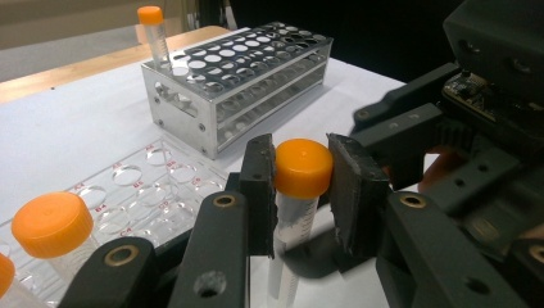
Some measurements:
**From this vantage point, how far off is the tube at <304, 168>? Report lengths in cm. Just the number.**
8.9

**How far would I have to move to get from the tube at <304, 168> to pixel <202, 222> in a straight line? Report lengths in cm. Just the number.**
3.9

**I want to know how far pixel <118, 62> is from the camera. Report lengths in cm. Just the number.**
48.5

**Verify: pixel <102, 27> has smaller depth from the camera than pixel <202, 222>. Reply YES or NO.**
NO

